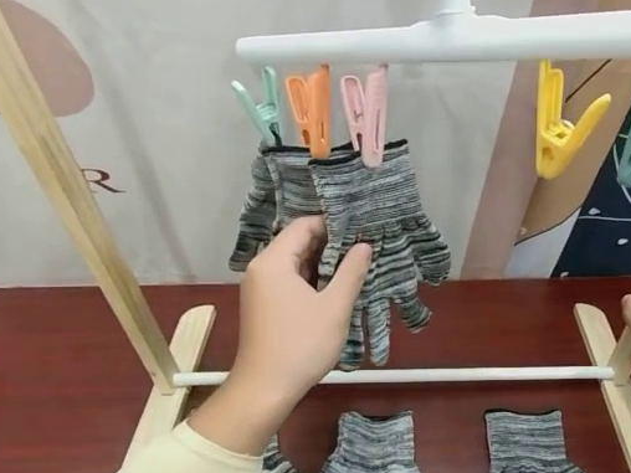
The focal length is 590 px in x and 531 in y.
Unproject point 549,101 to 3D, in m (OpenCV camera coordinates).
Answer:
(0.111, -0.072, 0.274)

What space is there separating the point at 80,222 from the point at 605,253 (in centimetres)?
52.8

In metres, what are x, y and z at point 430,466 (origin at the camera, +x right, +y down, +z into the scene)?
(0.095, 0.218, 0.472)

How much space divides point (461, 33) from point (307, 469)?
0.379 metres

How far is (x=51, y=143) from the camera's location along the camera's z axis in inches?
15.35

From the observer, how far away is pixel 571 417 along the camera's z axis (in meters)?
0.501

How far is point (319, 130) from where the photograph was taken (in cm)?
39.9

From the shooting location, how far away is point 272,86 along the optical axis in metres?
0.432

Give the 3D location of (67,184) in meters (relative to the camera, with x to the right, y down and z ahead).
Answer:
(-0.146, -0.032, 0.405)

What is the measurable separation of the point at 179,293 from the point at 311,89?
0.437 meters

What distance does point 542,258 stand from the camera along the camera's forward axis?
25.45 inches

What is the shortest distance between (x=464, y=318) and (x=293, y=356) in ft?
1.079

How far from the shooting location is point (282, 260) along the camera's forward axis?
364mm

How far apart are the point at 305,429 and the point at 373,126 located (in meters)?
0.311

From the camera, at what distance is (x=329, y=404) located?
0.550 meters

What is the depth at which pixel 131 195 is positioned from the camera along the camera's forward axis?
61.3 centimetres

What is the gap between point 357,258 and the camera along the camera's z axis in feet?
1.272

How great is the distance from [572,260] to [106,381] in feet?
1.665
